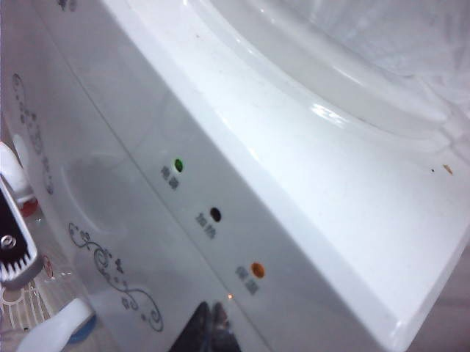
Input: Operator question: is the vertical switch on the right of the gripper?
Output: Nope
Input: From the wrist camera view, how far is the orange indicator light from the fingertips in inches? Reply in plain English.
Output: The orange indicator light lies roughly 0.8 inches from the fingertips.
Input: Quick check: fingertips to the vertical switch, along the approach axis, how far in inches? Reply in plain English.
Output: In the gripper's forward direction, the gap from the tips to the vertical switch measures 2.0 inches.
